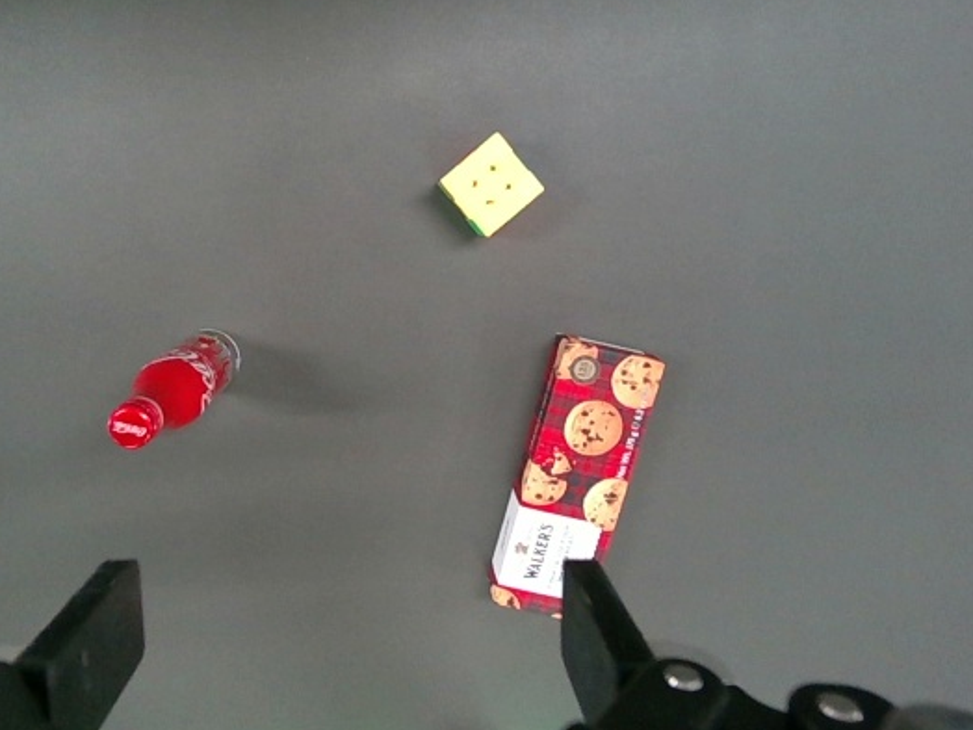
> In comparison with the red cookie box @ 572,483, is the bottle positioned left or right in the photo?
left
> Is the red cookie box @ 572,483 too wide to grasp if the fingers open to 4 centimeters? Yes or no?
yes
